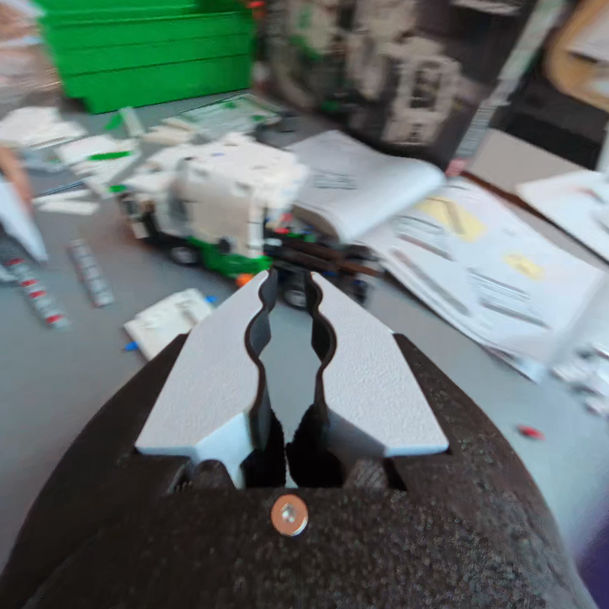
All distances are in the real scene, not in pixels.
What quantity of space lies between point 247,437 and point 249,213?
15.5cm

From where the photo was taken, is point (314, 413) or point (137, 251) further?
point (137, 251)

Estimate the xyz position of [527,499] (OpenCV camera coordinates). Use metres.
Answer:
(0.040, 0.035, 0.056)

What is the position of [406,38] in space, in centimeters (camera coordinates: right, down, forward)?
(11.1, -29.0, 33.6)

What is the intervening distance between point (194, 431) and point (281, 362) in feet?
0.518

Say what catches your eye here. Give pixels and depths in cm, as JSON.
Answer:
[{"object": "bin", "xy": [144, 43], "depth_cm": 40.6}]

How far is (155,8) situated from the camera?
0.531m

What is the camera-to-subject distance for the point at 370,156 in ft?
1.346

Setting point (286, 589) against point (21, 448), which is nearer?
point (286, 589)

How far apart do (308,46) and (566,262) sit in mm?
424

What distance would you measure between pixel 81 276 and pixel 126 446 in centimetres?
25.2

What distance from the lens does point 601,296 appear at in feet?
0.960

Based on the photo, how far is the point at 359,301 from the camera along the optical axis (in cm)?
24.1

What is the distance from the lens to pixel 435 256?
29.1cm

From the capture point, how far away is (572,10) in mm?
344

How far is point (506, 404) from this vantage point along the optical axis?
0.715 ft

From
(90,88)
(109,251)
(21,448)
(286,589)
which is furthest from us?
(90,88)

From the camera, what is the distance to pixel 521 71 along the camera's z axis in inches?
12.59
